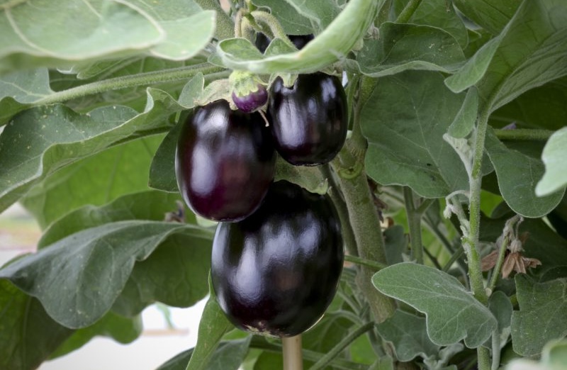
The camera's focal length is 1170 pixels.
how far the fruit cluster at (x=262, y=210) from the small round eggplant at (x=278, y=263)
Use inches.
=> 1.8 in
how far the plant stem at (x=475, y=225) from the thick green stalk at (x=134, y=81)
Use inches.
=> 12.7 in
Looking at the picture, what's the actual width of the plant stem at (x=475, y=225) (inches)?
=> 0.4 in
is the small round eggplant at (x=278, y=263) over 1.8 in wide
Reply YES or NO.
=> YES
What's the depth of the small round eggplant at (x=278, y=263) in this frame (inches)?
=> 37.4 in
